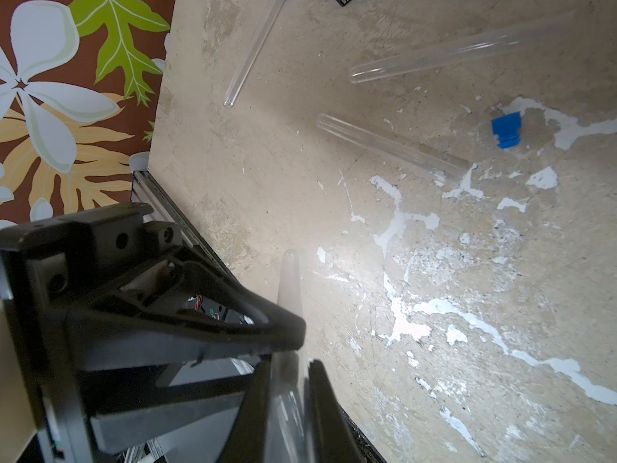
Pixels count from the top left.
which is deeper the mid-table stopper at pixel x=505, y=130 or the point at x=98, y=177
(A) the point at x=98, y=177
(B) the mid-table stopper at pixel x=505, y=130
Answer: A
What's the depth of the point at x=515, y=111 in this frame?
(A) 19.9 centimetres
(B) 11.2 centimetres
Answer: A
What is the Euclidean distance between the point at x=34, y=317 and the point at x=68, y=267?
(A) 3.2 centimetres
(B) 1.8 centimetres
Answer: B
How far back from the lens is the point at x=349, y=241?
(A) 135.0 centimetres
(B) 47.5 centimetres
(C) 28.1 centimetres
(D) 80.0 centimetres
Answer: C
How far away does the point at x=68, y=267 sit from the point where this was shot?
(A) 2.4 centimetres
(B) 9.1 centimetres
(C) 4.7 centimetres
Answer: B
